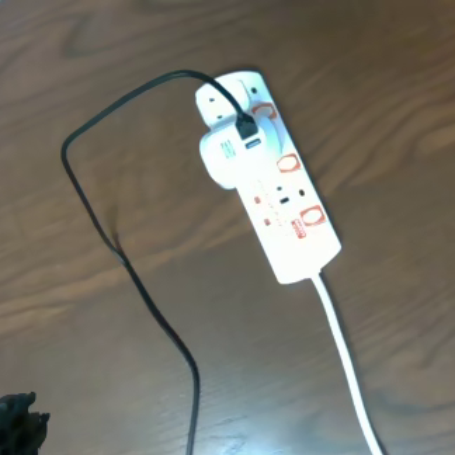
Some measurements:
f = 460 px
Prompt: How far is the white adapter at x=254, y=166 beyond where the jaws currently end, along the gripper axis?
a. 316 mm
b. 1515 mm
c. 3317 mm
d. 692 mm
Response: a.

